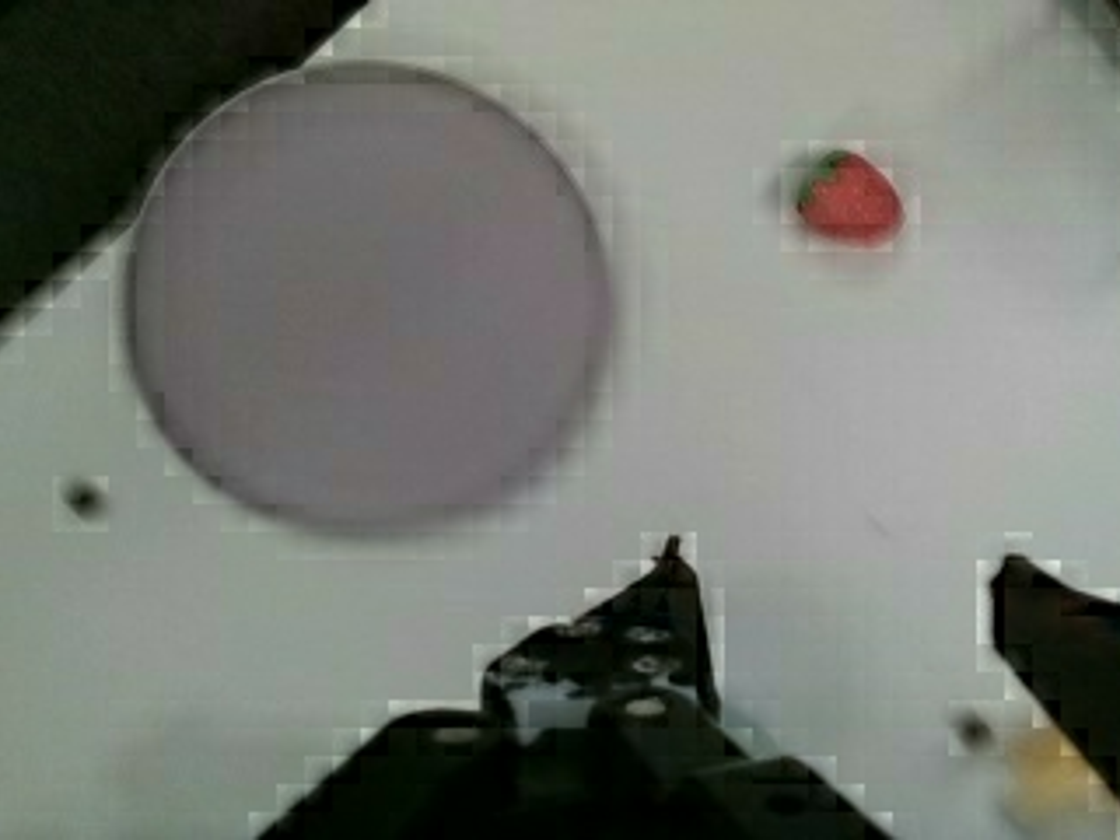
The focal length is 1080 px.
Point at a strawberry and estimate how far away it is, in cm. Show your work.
Pixel: (852, 208)
Opposite edges: (815, 169), (887, 241)
Size in the image = sqrt((887 - 815)**2 + (241 - 169)**2) = 102 px
Actual size ~ 4.9 cm
Distance from the camera = focal length * actual size / size in the image = 1080 * 4.9 / 102 = 51.9 cm
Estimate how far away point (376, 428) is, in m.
0.487
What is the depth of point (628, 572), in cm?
51.8
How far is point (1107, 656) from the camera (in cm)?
14.3
